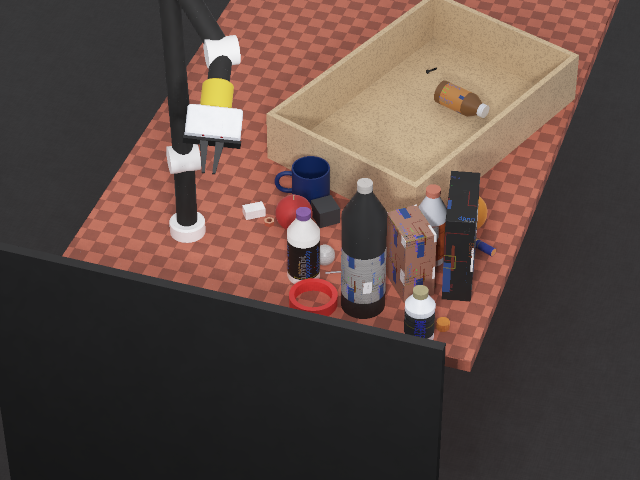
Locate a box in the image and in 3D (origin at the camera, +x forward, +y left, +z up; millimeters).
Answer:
[410,251], at (4007, -177, -23)

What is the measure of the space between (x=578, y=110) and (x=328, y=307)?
2.00 m

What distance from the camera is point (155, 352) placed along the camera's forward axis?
383.2 centimetres

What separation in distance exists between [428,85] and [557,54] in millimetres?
303

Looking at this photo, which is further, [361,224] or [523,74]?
[523,74]

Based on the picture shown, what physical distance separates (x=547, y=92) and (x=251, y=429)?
3.633ft

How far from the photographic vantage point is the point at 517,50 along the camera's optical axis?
4631 millimetres

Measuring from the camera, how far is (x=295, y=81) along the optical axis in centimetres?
466.4

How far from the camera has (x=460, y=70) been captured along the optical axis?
4690 mm

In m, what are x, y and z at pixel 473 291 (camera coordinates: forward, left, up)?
(4.118, -0.309, -0.104)

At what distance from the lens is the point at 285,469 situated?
154.33 inches

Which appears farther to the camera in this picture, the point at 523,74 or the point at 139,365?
the point at 523,74

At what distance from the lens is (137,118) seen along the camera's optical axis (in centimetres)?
581.5

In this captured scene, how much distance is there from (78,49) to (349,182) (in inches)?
77.89

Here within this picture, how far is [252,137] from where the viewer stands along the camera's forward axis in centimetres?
450.5

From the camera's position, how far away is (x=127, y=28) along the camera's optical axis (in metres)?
6.16

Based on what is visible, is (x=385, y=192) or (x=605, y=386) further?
(x=605, y=386)

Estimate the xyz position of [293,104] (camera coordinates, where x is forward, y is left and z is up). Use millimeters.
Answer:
(4417, 57, 292)
